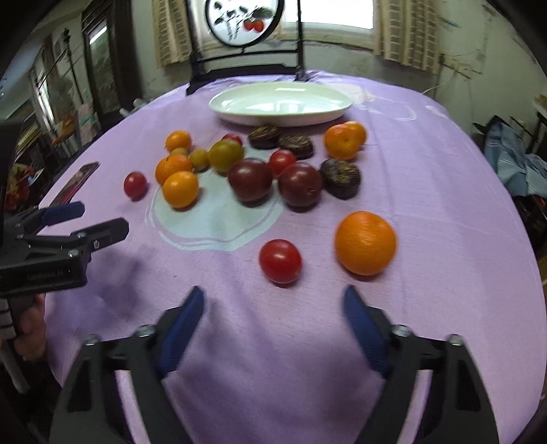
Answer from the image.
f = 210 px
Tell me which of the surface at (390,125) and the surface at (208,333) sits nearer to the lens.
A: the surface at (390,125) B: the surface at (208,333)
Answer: B
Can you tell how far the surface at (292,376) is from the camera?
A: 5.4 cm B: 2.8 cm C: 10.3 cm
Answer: C
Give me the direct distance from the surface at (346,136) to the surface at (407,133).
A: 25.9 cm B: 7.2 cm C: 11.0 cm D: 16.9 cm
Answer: D
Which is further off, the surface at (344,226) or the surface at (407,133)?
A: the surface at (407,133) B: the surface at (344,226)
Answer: A
